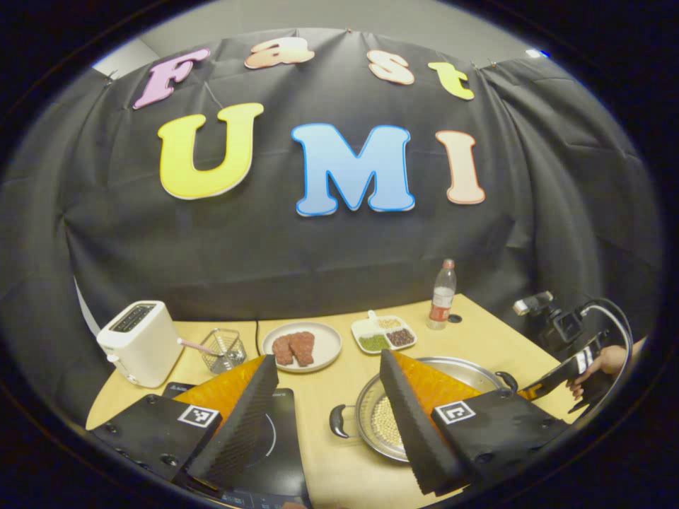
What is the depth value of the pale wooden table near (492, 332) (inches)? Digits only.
21.2

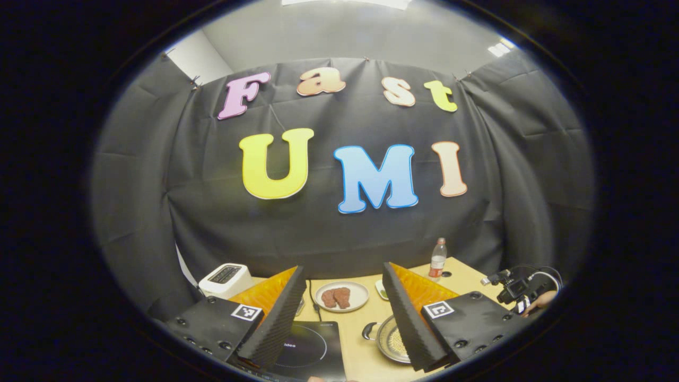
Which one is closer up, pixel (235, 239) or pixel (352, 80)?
pixel (235, 239)

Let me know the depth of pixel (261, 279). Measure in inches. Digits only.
27.2

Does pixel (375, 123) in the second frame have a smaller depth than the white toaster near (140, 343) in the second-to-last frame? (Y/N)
N

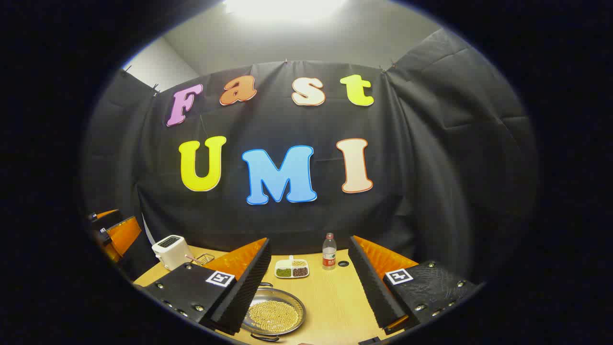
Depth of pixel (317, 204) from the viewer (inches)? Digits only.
27.9

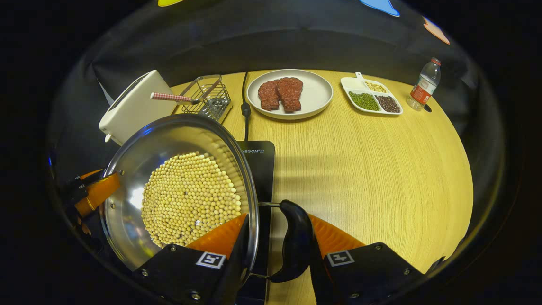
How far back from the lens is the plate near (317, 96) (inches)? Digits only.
14.3

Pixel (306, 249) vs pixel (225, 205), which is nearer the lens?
pixel (306, 249)

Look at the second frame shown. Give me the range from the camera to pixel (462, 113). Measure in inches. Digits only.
31.8

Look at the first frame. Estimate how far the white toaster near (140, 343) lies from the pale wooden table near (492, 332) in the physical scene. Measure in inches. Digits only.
36.7

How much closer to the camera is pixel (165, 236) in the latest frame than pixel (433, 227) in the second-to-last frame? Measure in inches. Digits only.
15.8

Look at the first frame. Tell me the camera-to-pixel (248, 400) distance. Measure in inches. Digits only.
3.1

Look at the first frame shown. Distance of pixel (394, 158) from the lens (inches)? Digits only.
25.5

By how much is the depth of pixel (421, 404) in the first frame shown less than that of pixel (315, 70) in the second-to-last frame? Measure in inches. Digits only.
24.3

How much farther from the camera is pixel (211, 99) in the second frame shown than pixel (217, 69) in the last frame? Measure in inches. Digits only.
8.7

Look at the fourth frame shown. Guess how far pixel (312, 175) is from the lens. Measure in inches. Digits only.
10.9

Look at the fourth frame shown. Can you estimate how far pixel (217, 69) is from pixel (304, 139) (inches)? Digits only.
18.1

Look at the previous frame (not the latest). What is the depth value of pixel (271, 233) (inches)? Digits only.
27.3

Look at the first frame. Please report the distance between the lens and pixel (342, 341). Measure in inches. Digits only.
23.5

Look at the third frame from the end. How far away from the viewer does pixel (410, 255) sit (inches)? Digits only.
29.4

